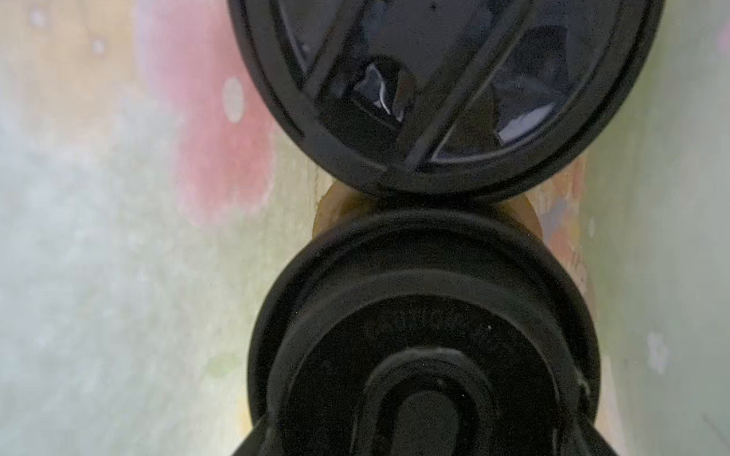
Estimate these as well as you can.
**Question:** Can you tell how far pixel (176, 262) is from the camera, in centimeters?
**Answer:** I'd say 16.0 cm.

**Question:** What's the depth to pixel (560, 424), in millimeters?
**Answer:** It's 77 mm away.

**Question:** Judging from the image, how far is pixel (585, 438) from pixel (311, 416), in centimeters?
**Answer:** approx 5.5 cm

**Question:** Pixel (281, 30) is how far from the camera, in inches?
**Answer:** Somewhere near 2.6 in.

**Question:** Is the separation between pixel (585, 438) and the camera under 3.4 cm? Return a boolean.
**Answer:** False

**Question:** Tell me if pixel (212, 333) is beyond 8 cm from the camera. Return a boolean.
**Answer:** True

